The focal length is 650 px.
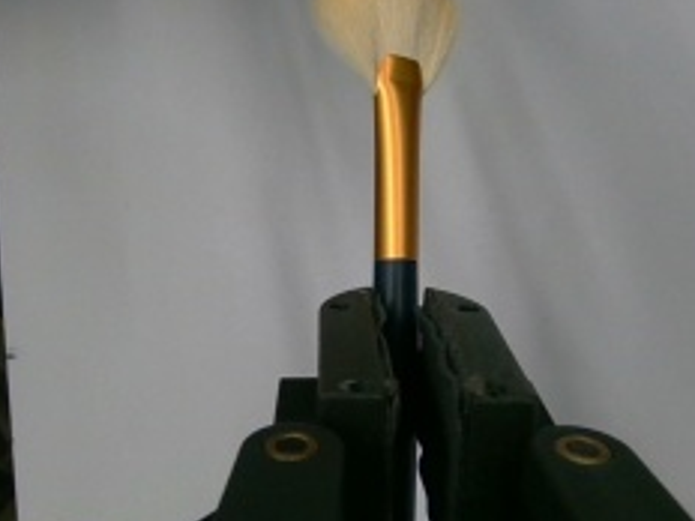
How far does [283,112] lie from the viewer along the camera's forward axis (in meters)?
0.214

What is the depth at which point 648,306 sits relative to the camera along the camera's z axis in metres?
0.171

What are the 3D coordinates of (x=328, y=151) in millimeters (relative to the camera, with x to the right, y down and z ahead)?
(-6, -34, 205)

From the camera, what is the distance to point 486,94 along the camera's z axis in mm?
205

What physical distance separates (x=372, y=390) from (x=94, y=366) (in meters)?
0.142

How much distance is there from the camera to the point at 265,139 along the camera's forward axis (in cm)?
21.1

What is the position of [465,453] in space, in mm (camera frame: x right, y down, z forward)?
(13, 21, 68)

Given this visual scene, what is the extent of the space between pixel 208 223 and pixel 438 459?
140 millimetres

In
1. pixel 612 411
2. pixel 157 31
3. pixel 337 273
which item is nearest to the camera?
pixel 612 411

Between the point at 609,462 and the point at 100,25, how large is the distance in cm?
23.9

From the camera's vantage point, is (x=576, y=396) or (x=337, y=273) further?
(x=337, y=273)

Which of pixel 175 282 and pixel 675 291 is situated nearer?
pixel 675 291

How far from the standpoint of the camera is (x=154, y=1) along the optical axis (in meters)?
0.242

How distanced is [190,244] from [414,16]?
0.123m

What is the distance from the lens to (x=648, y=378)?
164 millimetres

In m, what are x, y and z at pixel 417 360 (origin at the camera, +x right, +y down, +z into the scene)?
(0.010, 0.014, 0.090)

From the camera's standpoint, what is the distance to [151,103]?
224mm

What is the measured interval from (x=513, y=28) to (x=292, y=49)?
0.073 m

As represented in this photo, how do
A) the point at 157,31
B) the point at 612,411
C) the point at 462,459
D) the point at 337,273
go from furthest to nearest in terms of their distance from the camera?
the point at 157,31, the point at 337,273, the point at 612,411, the point at 462,459

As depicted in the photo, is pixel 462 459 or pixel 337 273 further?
pixel 337 273

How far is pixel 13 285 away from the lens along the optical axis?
7.97 inches

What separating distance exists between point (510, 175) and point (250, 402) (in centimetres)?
9.9

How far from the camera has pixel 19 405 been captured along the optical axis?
18.6cm
